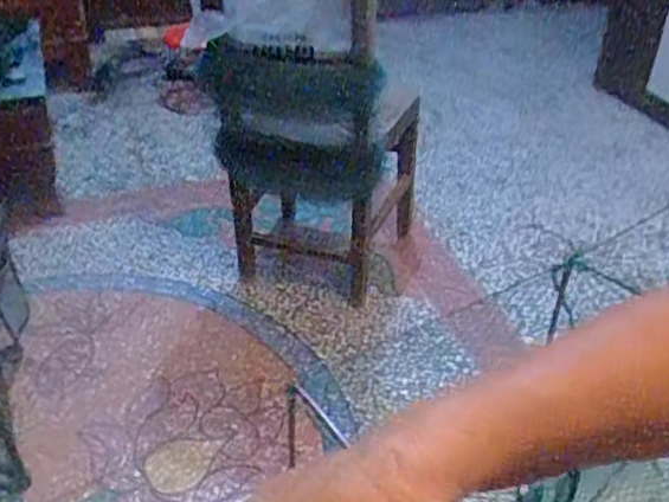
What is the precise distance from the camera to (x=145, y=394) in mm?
1576

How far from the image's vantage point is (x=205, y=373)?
5.396ft

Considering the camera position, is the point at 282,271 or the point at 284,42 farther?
the point at 282,271

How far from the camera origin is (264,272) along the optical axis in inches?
73.04

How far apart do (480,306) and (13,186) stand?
49.72 inches

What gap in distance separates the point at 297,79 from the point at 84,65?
1500 millimetres

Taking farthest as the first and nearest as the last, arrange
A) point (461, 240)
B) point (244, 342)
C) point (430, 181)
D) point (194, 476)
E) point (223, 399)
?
1. point (430, 181)
2. point (461, 240)
3. point (244, 342)
4. point (223, 399)
5. point (194, 476)

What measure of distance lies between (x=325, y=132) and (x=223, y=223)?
0.564 metres

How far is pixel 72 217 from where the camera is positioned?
2042 millimetres

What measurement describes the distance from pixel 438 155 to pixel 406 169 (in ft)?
1.809

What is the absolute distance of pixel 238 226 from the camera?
1.822 m

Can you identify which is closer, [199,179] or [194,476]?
[194,476]

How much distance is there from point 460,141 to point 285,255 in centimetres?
111.5

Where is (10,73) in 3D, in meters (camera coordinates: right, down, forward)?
(-0.870, -0.475, 1.879)

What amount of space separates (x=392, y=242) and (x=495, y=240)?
332 millimetres

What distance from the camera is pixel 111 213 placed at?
2093 mm

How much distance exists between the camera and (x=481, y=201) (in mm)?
2394

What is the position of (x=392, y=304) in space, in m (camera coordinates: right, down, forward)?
(0.152, 0.141, 1.864)

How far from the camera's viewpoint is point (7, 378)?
1481mm

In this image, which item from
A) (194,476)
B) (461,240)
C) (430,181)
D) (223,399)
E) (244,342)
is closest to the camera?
(194,476)

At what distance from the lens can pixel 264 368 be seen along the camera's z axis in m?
1.650

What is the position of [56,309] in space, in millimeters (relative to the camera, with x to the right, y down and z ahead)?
(-690, 145, 1740)

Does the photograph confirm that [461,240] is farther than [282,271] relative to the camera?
Yes
